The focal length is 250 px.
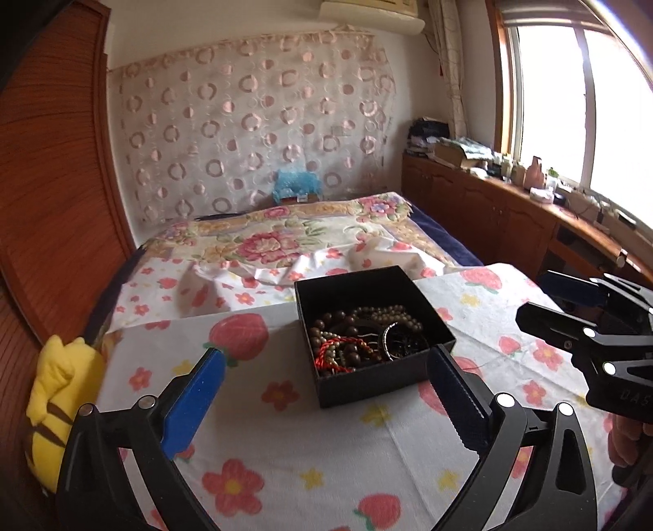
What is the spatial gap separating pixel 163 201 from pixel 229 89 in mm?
1044

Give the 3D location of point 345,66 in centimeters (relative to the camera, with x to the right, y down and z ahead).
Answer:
(15.1, -167.8, 146.5)

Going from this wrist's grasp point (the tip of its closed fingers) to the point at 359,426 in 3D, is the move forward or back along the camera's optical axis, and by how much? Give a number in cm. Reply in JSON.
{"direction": "forward", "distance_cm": 6.4}

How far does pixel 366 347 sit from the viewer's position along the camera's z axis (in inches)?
9.15

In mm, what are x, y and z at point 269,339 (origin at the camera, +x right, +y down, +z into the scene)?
(-66, 72, 282)

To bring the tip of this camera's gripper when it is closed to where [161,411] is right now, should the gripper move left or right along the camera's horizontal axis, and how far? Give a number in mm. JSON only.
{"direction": "left", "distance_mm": 53}

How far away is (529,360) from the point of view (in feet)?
0.734

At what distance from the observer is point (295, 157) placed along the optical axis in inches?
73.43

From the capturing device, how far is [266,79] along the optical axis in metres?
1.421

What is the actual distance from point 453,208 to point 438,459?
70.05 inches

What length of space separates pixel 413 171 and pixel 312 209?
3.855ft

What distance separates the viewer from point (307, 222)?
1.228 metres

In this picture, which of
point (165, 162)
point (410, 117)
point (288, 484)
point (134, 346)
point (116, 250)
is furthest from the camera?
point (410, 117)

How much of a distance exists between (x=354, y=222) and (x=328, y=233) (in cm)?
17.3

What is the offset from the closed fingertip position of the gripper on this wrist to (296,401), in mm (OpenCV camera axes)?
(-28, 82, 86)

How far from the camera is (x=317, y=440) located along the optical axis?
0.605ft

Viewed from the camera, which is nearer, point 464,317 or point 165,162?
point 464,317

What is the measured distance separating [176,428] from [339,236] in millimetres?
1082

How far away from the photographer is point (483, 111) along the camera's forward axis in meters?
1.364

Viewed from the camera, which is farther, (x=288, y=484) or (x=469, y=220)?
(x=469, y=220)

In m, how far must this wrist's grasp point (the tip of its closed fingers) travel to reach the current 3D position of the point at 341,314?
0.148

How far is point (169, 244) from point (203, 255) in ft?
0.748

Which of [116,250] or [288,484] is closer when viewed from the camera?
[288,484]

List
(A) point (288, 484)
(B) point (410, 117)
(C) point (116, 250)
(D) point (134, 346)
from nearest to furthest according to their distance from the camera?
(A) point (288, 484), (D) point (134, 346), (C) point (116, 250), (B) point (410, 117)

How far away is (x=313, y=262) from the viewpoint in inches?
36.09

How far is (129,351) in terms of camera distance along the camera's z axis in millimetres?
253

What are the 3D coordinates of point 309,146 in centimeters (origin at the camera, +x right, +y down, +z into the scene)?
(-13.4, -106.8, 183.6)
